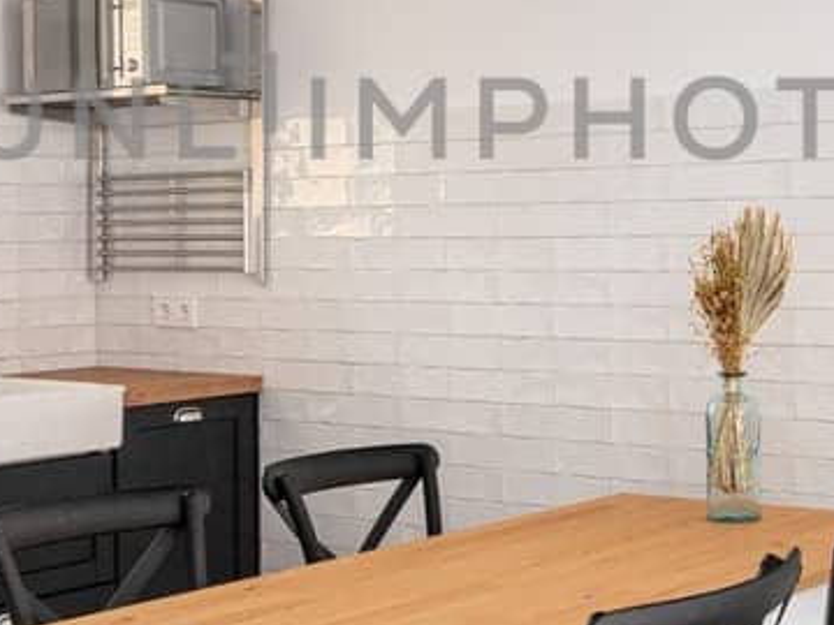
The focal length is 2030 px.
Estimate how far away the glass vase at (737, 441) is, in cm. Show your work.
Edges: (734, 377), (733, 523)
Real span: about 27.7 cm
Span in pixels = sqrt((734 - 733)^2 + (523 - 377)^2) = 146 px
Distance = focal length * real span / span in pixels = 2030 * 27.7 / 146 = 385.1 cm
